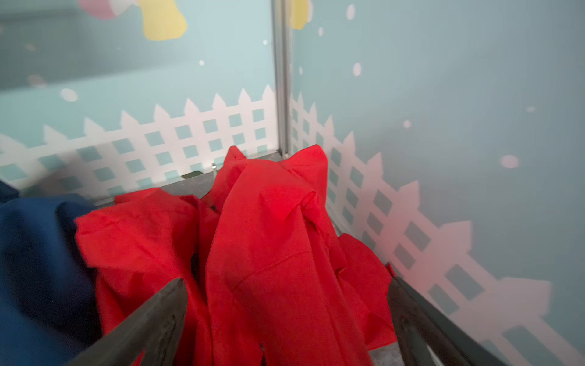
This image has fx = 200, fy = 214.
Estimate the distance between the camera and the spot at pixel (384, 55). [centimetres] ~22.3 cm
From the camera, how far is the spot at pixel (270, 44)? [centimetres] ~45.2 cm
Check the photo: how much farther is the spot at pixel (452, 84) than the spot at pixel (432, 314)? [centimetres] ~10.0 cm
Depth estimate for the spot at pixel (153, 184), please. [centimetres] ~51.5 cm
